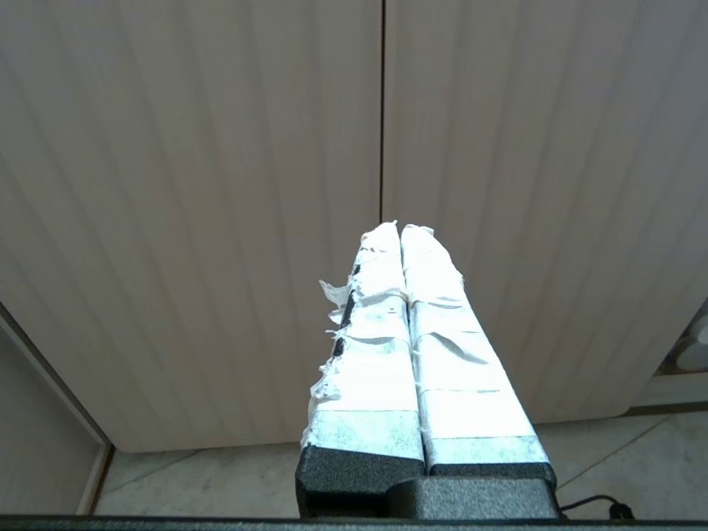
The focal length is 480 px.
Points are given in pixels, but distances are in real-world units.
Between the point at (291, 273) and the point at (82, 408), the distance is 48 centimeters.
The point at (241, 231) appears at a camera distance of 48 centimeters.
The point at (82, 408) is at a depth of 76 centimeters.
The estimated distance from the point at (241, 231) to the point at (217, 170) is 7 centimeters.
Measured from the camera, the point at (101, 332) is 58 centimeters away.
Between the point at (85, 458) and the point at (217, 170), the greater distance from the camera belongs to the point at (85, 458).
